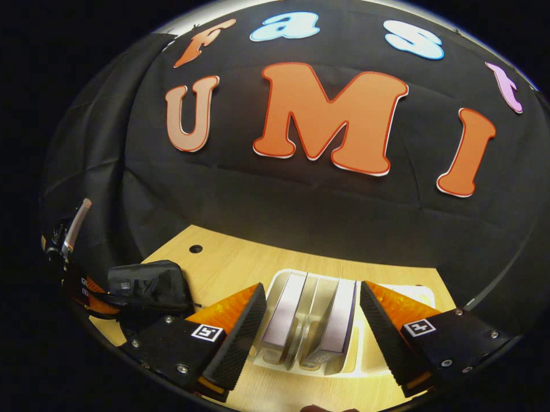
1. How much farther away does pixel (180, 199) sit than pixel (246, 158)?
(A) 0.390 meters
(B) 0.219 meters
(B)
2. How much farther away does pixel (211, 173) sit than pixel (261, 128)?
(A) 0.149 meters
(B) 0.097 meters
(A)
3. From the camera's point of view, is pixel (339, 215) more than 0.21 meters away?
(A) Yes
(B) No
(A)
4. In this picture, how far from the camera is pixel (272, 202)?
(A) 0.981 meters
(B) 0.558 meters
(B)
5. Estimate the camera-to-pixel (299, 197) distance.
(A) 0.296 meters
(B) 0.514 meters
(B)
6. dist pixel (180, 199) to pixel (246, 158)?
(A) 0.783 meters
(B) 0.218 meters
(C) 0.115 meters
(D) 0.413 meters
(D)
